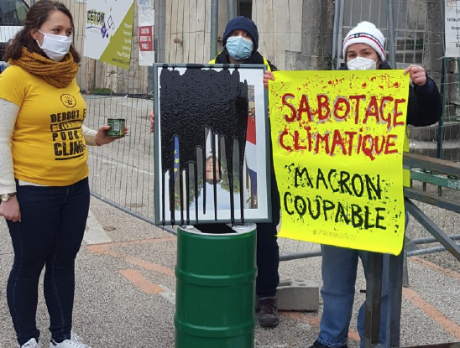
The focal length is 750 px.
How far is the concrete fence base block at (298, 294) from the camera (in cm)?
475.0
